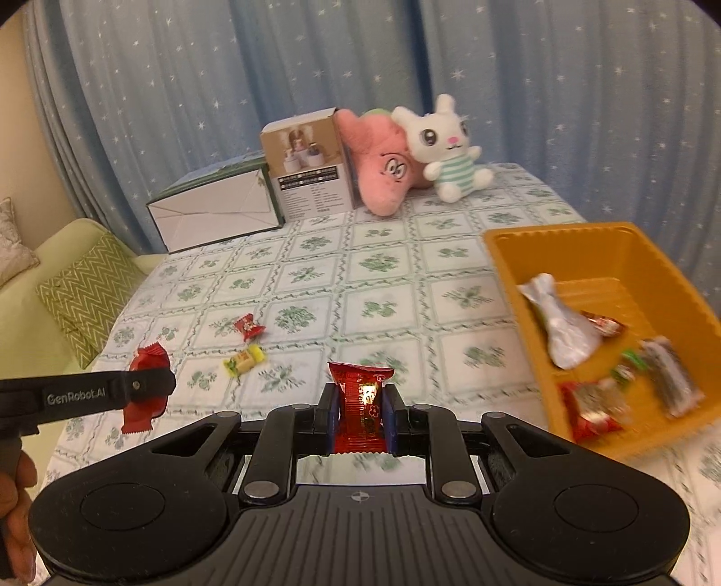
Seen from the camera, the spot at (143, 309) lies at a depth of 49 centimeters.
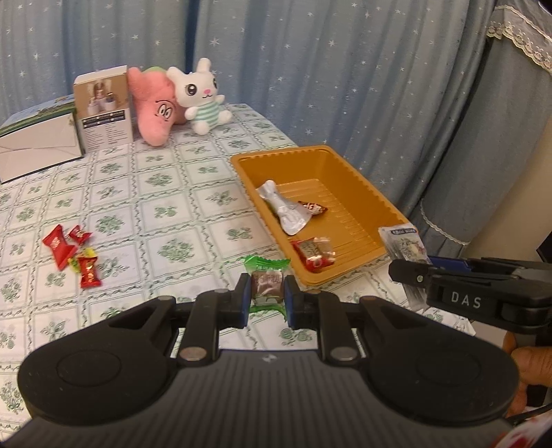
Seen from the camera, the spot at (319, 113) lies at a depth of 93 centimeters.
